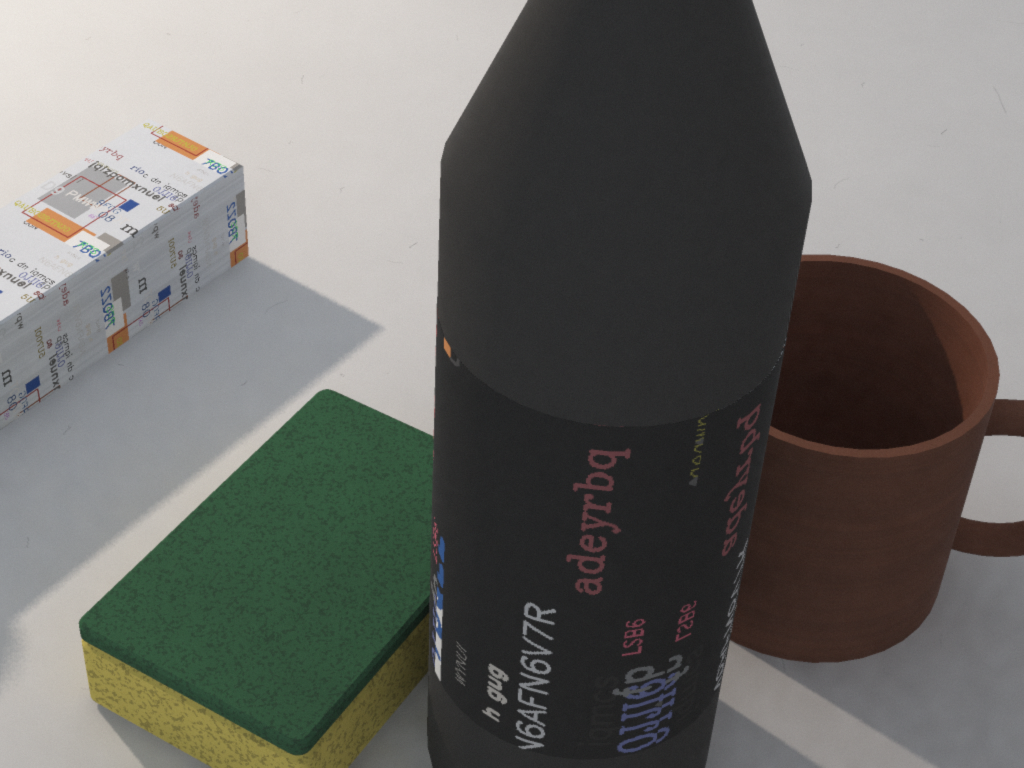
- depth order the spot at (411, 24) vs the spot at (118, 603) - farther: The spot at (411, 24).
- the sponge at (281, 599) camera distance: 49.6 cm.
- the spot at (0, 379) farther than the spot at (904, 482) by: 8.9 cm.
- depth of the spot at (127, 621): 48.8 cm.
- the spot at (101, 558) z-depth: 54.7 cm.
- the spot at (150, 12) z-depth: 77.2 cm.
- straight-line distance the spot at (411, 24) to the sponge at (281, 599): 34.7 cm.
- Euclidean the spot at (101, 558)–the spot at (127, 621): 6.3 cm.
